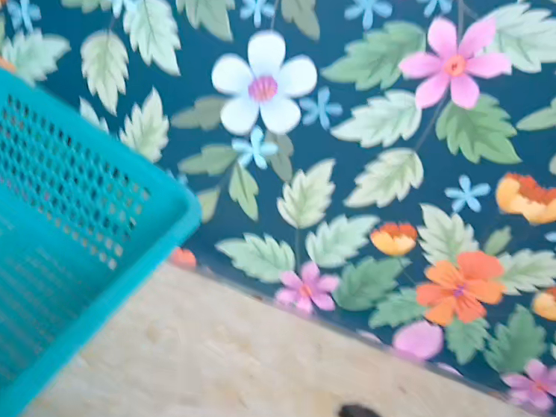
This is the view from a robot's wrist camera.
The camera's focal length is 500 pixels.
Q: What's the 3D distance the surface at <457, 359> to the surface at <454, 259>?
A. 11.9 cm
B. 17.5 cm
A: A
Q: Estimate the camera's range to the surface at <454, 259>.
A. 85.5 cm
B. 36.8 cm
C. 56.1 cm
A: C
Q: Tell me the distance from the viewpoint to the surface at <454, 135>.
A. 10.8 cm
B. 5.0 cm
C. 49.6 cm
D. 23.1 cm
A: C
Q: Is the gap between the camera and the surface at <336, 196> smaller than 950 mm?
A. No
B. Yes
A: B
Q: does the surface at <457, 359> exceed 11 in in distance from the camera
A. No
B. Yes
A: B
